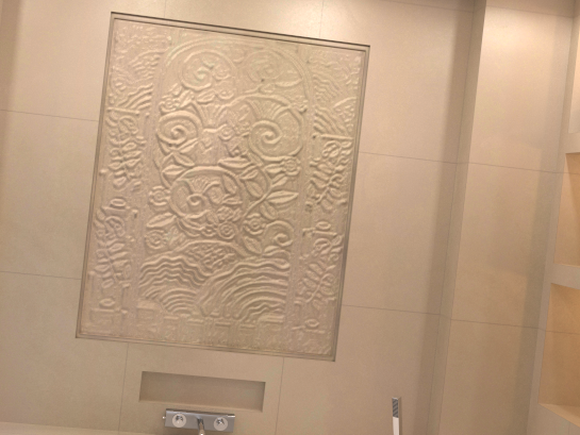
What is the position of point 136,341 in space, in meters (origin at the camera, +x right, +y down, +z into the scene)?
(-0.63, 0.51, 3.84)

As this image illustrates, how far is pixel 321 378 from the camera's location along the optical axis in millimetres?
3934

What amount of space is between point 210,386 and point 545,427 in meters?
1.35

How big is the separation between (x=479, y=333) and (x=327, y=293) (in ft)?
2.10

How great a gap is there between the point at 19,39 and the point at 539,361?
2.46 m

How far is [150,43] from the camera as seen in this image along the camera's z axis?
383cm

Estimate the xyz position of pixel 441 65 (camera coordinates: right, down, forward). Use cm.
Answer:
(63, -64, 396)

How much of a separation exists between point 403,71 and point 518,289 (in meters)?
1.02

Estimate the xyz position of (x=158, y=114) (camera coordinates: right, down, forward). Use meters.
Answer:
(-0.54, -0.42, 3.84)

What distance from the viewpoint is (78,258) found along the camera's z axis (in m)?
3.79

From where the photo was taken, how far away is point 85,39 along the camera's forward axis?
3.77 m

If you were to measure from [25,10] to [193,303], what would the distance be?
53.6 inches

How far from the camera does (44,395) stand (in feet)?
12.4

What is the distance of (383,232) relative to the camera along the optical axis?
3951mm

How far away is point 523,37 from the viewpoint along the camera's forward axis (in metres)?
3.85

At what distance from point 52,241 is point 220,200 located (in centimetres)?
70

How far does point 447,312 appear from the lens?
3899 millimetres

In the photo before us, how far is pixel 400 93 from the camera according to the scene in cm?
394
